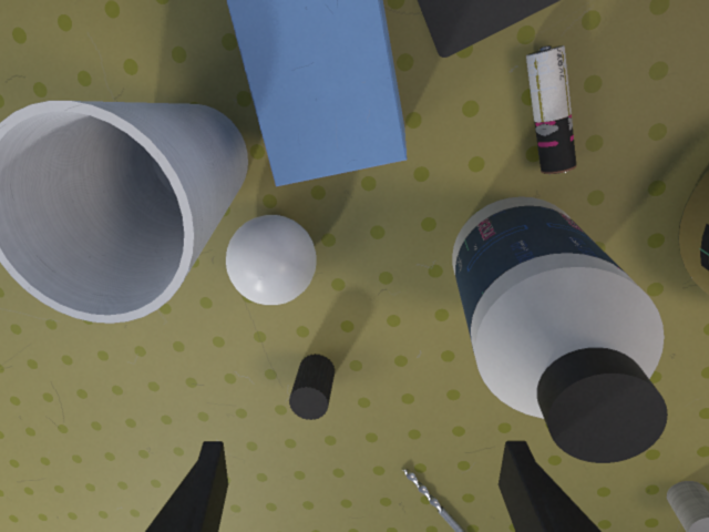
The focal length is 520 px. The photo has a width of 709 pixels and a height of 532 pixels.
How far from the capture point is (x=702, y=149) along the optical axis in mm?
236

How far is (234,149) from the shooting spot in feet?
0.738

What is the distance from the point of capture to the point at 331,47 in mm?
163

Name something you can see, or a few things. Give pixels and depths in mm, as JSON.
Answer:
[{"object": "ball", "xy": [270, 259], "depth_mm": 226}, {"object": "cap", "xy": [312, 387], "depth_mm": 263}, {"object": "block", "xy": [321, 84], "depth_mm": 167}, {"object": "battery", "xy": [552, 109], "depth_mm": 220}, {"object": "cup", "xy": [106, 200], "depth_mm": 216}, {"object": "bottle", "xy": [561, 329], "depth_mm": 161}]

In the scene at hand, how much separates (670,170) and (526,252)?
0.099 m

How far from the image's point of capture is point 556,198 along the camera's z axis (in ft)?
0.815

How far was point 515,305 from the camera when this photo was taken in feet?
0.566

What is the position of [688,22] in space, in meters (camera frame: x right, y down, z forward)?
(0.131, -0.096, 0.218)

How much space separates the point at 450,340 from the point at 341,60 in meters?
0.165

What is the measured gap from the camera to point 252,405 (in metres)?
0.308

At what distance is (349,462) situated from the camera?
31.8cm

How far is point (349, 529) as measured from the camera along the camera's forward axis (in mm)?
339

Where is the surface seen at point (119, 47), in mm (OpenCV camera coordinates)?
(-109, -102, 235)

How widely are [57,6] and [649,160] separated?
10.80 inches

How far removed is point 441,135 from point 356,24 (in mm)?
91
